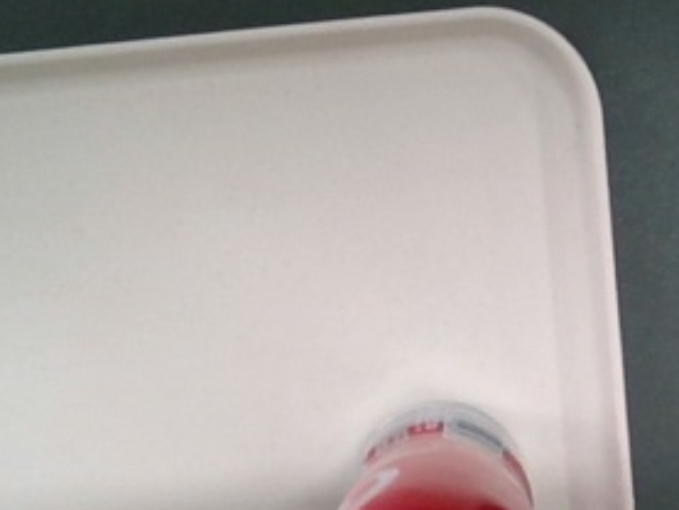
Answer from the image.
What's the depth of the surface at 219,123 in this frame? 301mm
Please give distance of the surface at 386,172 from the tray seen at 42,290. 111mm
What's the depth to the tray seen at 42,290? 304mm
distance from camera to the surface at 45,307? 304mm
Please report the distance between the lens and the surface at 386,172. 293mm
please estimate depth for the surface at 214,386 295mm
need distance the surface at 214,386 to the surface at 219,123 80mm
